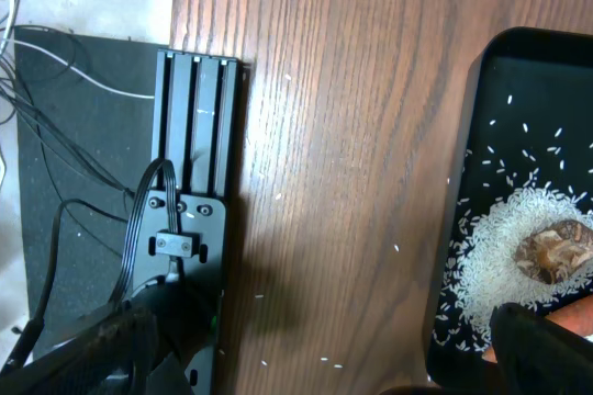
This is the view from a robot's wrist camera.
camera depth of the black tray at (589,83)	10.7 inches
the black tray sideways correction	8.0 inches to the right
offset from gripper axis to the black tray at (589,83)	8.0 inches to the right / 1.3 inches up
